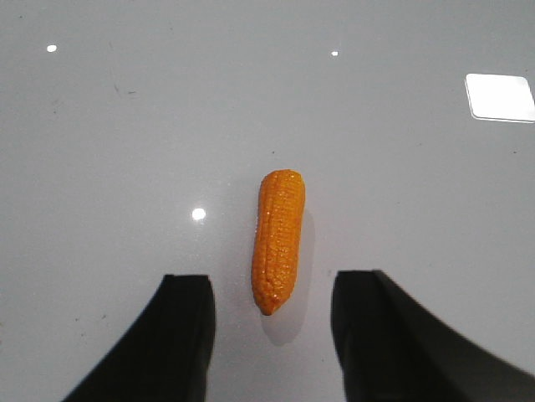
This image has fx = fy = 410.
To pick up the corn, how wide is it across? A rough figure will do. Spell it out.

four centimetres

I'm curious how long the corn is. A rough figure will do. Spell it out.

thirteen centimetres

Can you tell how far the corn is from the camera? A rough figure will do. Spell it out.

thirty-seven centimetres

